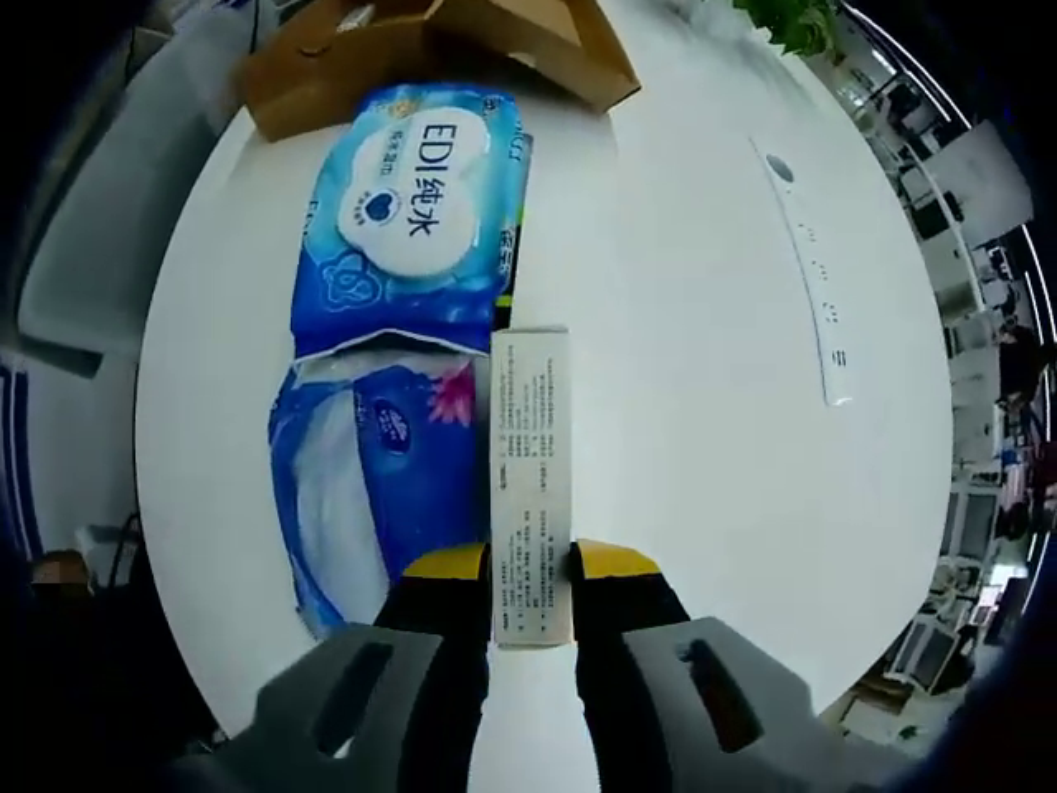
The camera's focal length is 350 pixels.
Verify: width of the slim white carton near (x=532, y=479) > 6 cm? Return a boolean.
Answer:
False
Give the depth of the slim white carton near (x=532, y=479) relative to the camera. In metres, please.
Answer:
Maybe 0.113 m.
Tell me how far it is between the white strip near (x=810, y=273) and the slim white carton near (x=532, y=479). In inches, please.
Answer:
That's roughly 12.1 in.
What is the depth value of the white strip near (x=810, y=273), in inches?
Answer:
I'd say 8.9 in.
